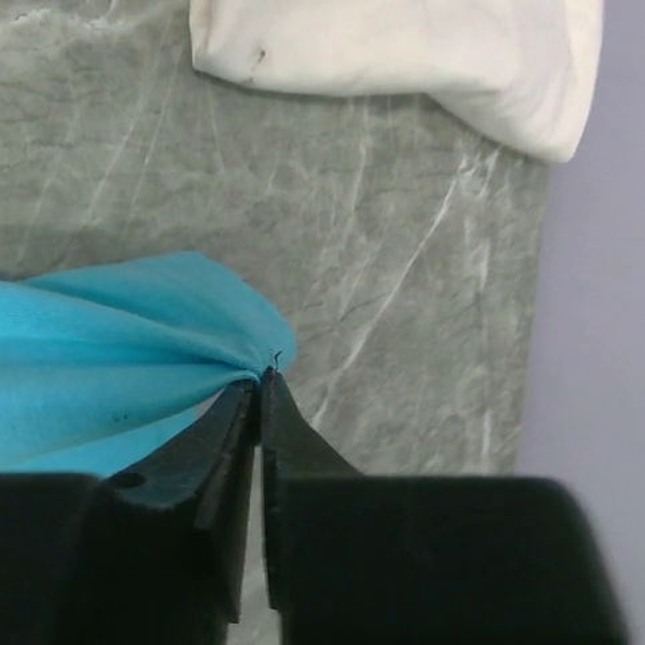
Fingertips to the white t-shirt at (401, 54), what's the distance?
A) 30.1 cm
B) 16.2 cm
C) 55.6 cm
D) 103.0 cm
B
